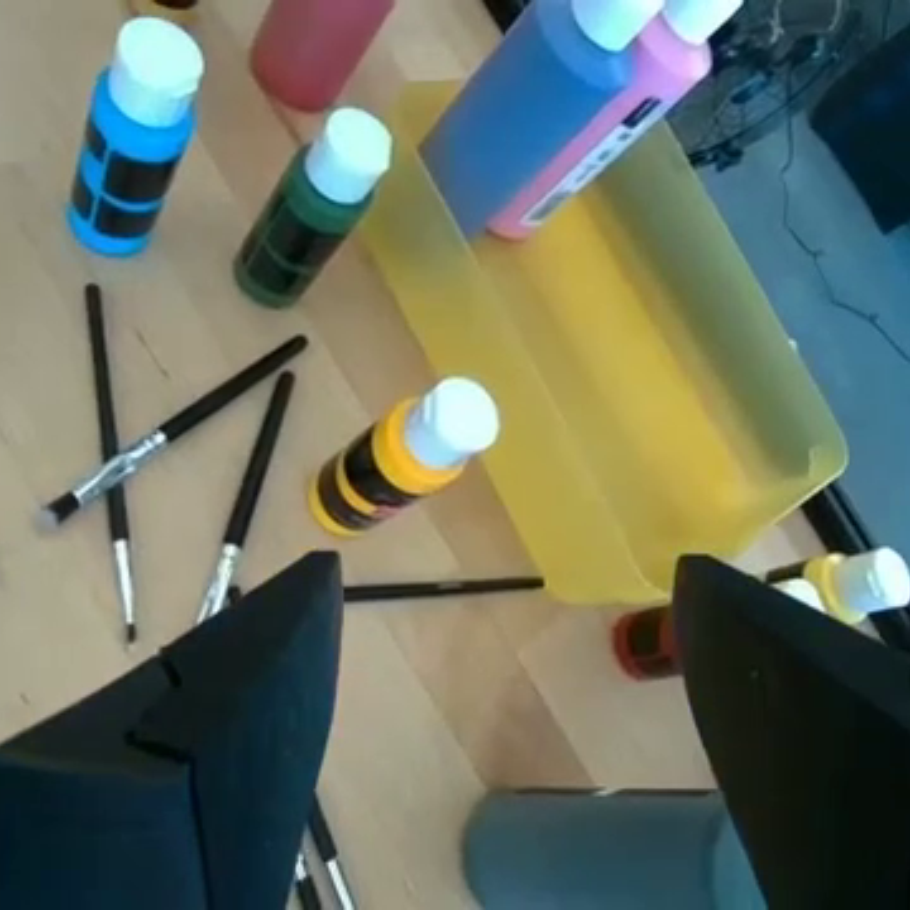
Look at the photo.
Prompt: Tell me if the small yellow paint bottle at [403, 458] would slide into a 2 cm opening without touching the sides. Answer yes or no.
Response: No.

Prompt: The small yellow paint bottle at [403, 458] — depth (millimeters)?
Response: 286

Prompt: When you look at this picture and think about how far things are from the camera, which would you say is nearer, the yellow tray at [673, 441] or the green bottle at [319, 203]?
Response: green bottle

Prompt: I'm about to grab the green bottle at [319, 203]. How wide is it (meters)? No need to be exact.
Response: 0.03

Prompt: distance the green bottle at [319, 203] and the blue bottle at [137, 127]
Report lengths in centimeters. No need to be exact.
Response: 7

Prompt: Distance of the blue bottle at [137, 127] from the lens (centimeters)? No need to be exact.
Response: 27

